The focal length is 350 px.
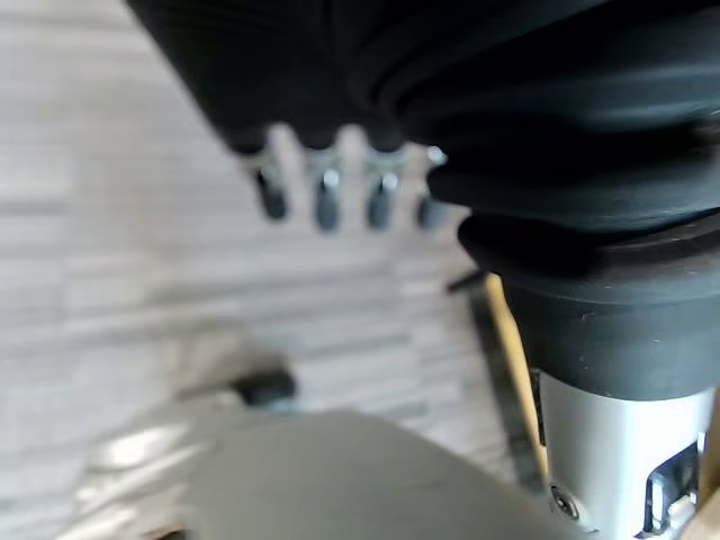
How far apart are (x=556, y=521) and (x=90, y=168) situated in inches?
30.88

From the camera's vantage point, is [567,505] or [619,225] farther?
[567,505]

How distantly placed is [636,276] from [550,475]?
0.089 m

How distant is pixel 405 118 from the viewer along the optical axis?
78mm

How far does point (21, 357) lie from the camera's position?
49.9 cm

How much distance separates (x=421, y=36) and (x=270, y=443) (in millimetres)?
180

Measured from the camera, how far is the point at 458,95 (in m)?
0.066

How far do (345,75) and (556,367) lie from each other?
0.303 feet

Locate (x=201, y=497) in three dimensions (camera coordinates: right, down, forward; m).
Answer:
(-0.073, 0.092, 0.156)

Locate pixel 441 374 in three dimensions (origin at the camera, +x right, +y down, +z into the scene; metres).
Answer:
(0.139, 0.159, 0.666)

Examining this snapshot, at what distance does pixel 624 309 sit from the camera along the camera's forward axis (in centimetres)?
7.7

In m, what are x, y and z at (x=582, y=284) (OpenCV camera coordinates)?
(0.043, -0.001, 0.071)

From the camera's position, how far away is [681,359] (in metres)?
0.081

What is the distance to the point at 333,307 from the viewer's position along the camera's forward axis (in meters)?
0.647

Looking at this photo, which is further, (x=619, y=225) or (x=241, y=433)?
(x=241, y=433)

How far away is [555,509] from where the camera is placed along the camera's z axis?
126 millimetres

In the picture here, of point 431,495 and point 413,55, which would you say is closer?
point 413,55

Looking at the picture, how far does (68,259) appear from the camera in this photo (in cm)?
55.5

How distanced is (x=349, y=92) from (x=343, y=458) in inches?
5.52

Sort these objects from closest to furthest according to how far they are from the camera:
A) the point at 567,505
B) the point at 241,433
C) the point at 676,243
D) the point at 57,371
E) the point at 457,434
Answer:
1. the point at 676,243
2. the point at 567,505
3. the point at 241,433
4. the point at 57,371
5. the point at 457,434

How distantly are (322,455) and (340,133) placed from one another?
0.440ft

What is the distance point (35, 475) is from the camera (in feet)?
1.519

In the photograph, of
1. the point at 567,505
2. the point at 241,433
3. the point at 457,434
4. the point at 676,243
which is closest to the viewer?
the point at 676,243
